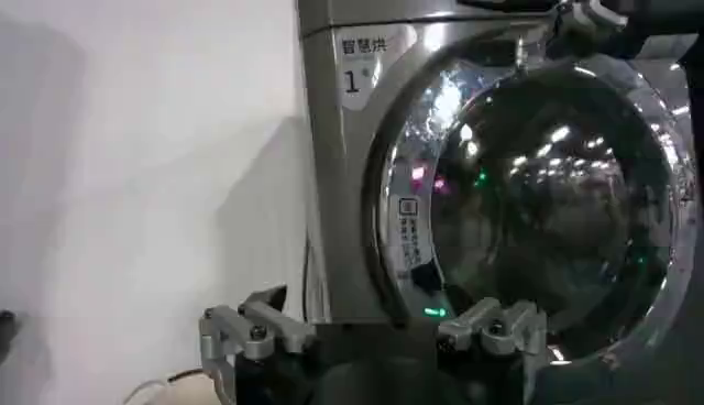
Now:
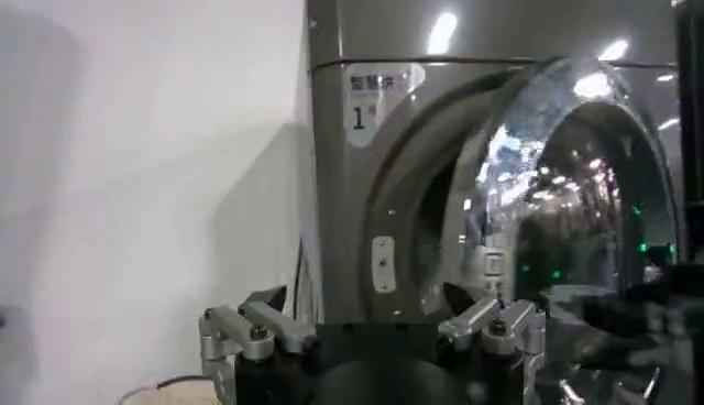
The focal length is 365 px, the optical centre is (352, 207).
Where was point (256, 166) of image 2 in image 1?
[259, 160]
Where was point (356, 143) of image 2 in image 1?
[351, 106]
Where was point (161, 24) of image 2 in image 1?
[159, 25]
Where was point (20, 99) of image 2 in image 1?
[25, 105]
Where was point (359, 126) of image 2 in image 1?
[352, 89]
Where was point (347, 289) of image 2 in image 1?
[349, 257]
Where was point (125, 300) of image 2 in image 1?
[135, 299]
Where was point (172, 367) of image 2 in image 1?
[183, 364]
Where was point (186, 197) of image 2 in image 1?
[190, 194]
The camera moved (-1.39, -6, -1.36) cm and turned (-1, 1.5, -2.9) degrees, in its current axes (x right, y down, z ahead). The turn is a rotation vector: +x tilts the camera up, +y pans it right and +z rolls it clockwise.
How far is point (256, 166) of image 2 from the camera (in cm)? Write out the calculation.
In image 1: (259, 160)
Lens distortion: small
Without the rotation = (259, 160) rotated by (1, -1.5, 2.9) degrees = (251, 148)
Parallax in y = 148 − 166 = -18 px
Pixels from centre = 148 − 207 = -59 px
Depth = (focal length × move down − pixels from centre × move ahead) ÷ parallax = (365 × (-6) − (-59) × (-1.36)) ÷ (-18) = (-2190 − 80.24) ÷ (-18) = -2270.24 ÷ (-18) = 126.1 cm
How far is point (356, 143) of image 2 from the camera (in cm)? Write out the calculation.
In image 1: (351, 106)
Lens distortion: small
Without the rotation = (351, 106) rotated by (1, -1.5, 2.9) degrees = (347, 99)
Parallax in y = 99 − 143 = -44 px
Pixels from centre = 99 − 207 = -108 px
Depth = (focal length × move down − pixels from centre × move ahead) ÷ parallax = (365 × (-6) − (-108) × (-1.36)) ÷ (-44) = (-2190 − 146.88) ÷ (-44) = -2336.88 ÷ (-44) = 53.1 cm
